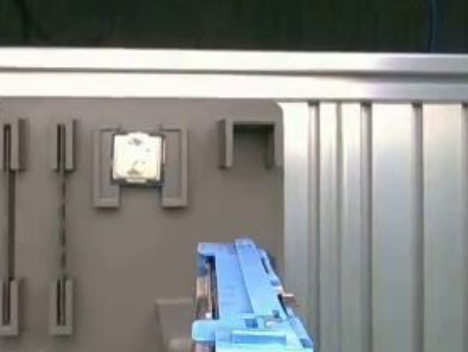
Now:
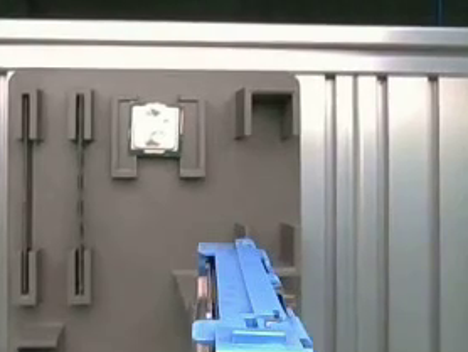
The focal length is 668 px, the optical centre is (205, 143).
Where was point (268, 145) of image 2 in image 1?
[251, 174]
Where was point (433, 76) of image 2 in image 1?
[417, 103]
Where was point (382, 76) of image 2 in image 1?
[366, 103]
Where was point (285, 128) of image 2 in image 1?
[268, 157]
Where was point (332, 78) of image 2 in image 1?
[315, 105]
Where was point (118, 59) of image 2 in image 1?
[101, 88]
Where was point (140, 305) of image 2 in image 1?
[123, 334]
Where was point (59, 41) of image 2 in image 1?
[42, 69]
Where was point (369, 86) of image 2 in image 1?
[353, 114]
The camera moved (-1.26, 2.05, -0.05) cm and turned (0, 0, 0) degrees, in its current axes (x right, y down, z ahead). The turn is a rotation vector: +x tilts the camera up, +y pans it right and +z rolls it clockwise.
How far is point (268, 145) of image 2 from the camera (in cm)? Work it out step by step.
Match in image 1: (251, 174)
Lens distortion: small
With the camera's turn undone = (251, 174) rotated by (0, 0, 0) degrees = (251, 174)
Disparity in y = 174 − 145 = 29 px
Pixels from centre = 174 − 143 = 31 px
Depth = (focal length × move down − pixels from centre × move ahead) / disparity = (668 × 2.05 − 31 × (-0.05)) / 29 = (1369.4 − (-1.55)) / 29 = 1370.95 / 29 = 47.3 cm
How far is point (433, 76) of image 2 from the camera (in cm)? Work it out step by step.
Match in image 1: (417, 103)
Lens distortion: small
With the camera's turn undone = (417, 103) rotated by (0, 0, 0) degrees = (417, 103)
Disparity in y = 103 − 76 = 27 px
Pixels from centre = 103 − 143 = -40 px
Depth = (focal length × move down − pixels from centre × move ahead) / disparity = (668 × 2.05 − (-40) × (-0.05)) / 27 = (1369.4 − 2) / 27 = 1367.4 / 27 = 50.6 cm
